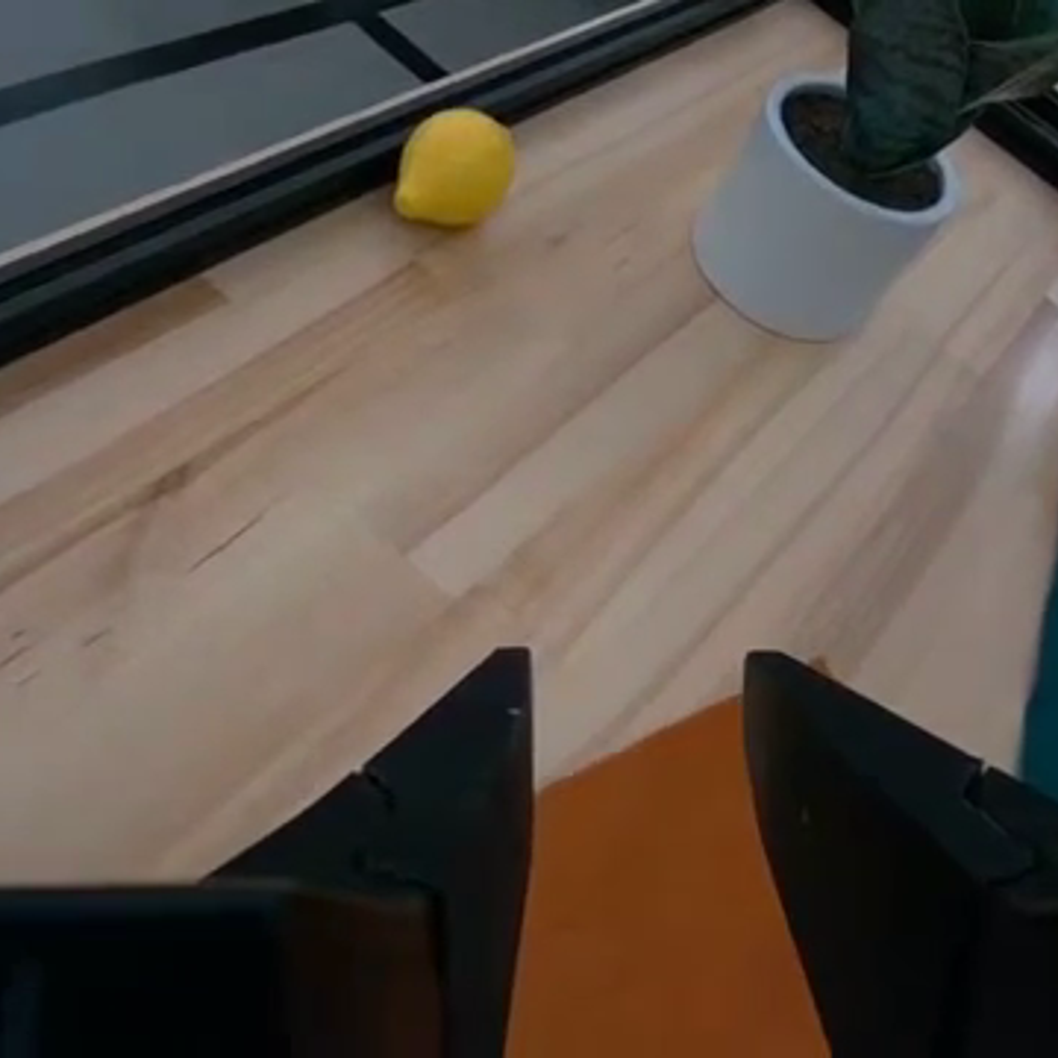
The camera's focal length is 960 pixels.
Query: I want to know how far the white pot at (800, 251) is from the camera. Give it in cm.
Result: Around 40.5 centimetres
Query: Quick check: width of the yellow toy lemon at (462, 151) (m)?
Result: Around 0.046 metres
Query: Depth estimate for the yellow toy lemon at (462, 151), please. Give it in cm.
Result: Around 38.3 centimetres
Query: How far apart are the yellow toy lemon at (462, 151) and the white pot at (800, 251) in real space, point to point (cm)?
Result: Around 14.7 centimetres
